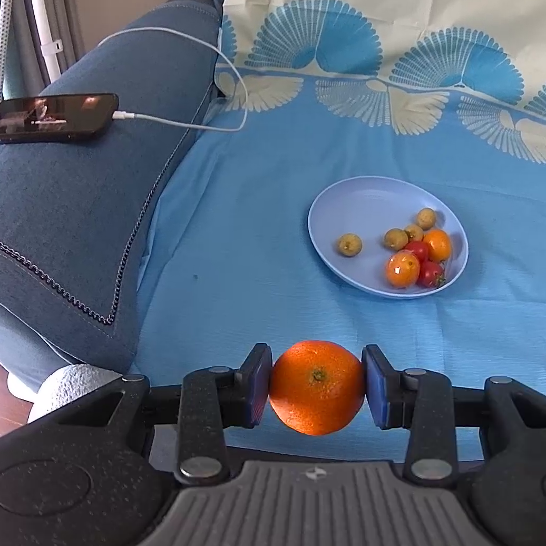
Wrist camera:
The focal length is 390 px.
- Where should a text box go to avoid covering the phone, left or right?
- right
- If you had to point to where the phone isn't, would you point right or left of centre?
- right
